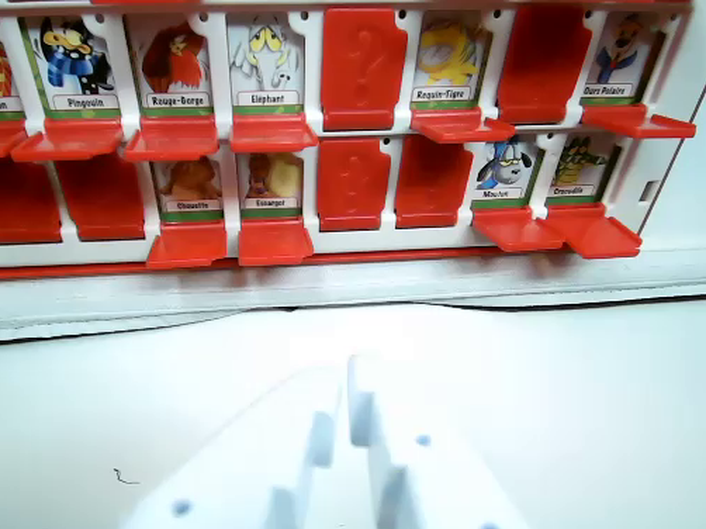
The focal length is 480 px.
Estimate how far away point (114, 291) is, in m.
0.211
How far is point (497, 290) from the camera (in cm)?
22.7
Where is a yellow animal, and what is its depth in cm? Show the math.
Location: (447, 55)
Opposite edges: (420, 50), (476, 56)
Span in pixels = sqrt((476 - 420)^2 + (56 - 50)^2) = 56 px
True span: about 2.1 cm
Depth = focal length * true span / span in pixels = 480 * 2.1 / 56 = 18.0 cm
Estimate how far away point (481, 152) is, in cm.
19.3
